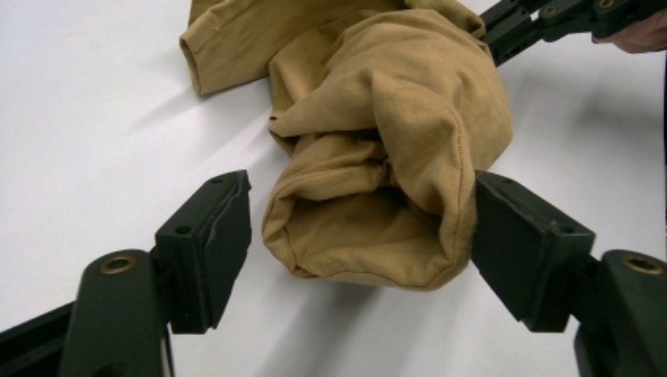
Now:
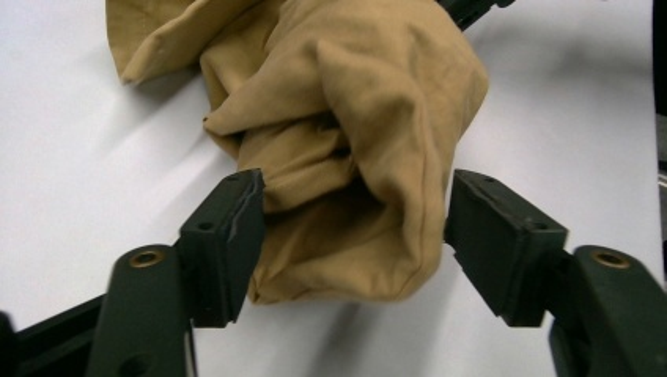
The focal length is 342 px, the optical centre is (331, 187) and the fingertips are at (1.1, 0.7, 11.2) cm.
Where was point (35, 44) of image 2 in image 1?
[116, 39]
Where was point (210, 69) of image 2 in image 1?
[277, 75]
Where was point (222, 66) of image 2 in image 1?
[289, 74]
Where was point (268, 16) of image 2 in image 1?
[333, 35]
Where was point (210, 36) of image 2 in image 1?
[275, 45]
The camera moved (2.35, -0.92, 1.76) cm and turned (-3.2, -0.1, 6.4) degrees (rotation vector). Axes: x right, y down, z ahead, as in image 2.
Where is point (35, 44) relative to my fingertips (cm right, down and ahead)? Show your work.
Same point in image 1: (116, 39)
Lens distortion: small
Corrected for the turn = (116, 39) rotated by (3.2, 0.1, -6.4) degrees = (95, 42)
Parallax in x = 95 - 35 = 60 px
Pixels from centre = 95 - 331 = -236 px
Depth = (focal length · move right - pixels from centre · move ahead) / parallax = (342 · 2.35 - (-236) · 1.76) / 60 = (803.7 - (-415.36)) / 60 = 1219.06 / 60 = 20.3 cm
Right of the camera ≈ -17.8 cm
Down from the camera ≈ -8.6 cm
From the fingertips = (right, down, depth) - fingertips = (-17.8, -8.6, 20.3) - (1.1, 0.7, 11.2) = (-18.9, -9.3, 9.1) cm
Is that point where the fingertips would close? no
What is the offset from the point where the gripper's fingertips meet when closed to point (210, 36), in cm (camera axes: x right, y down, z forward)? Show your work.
Same point in image 1: (275, 45)
Lens distortion: small
Corrected for the turn = (275, 45) rotated by (3.2, 0.1, -6.4) degrees = (257, 30)
Parallax in x = 257 - 210 = 47 px
Pixels from centre = 257 - 331 = -74 px
Depth = (focal length · move right - pixels from centre · move ahead) / parallax = (342 · 2.35 - (-74) · 1.76) / 47 = (803.7 - (-130.24)) / 47 = 933.94 / 47 = 19.9 cm
Right of the camera ≈ -7.2 cm
Down from the camera ≈ -8.9 cm
From the fingertips = (right, down, depth) - fingertips = (-7.2, -8.9, 19.9) - (1.1, 0.7, 11.2) = (-8.3, -9.6, 8.7) cm
Is that point where the fingertips would close? no
